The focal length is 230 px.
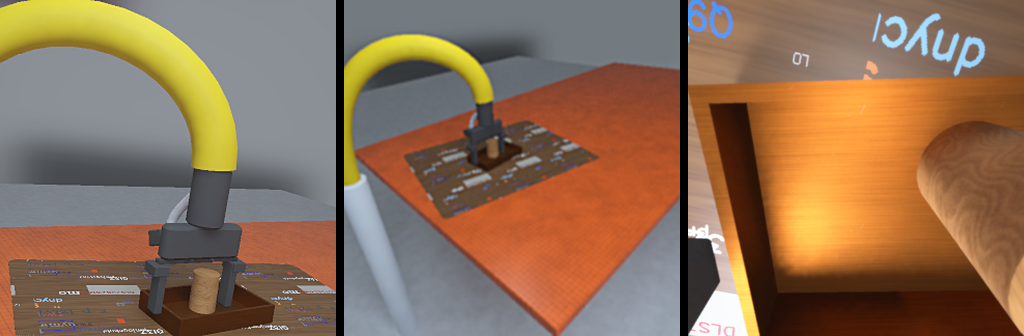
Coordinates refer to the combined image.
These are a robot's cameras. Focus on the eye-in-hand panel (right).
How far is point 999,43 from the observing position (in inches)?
3.22

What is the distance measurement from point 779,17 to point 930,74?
56mm

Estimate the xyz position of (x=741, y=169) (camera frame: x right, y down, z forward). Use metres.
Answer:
(-0.039, 0.000, 0.075)

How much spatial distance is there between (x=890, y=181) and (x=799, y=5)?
0.07 metres

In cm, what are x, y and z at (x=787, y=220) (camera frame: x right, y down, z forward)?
(-3.0, 2.3, 9.8)

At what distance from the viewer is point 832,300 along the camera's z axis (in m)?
0.11

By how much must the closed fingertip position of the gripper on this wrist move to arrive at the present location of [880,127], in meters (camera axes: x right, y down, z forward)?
(0.008, -0.050, 0.001)

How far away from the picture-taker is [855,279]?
0.11 metres

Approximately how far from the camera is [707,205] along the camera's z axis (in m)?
0.10

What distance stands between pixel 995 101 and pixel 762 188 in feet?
0.31

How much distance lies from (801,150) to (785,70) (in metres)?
0.03

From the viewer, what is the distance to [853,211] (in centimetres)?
9.8

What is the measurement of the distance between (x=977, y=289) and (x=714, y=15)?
0.528ft

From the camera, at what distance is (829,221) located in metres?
0.10

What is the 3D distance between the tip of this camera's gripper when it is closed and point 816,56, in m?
0.08

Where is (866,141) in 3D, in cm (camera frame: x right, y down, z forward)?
(0.4, -1.0, 8.8)

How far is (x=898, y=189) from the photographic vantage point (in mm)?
96

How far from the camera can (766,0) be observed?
0.07m

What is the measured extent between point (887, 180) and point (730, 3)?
84mm

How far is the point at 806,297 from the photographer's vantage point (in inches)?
4.34
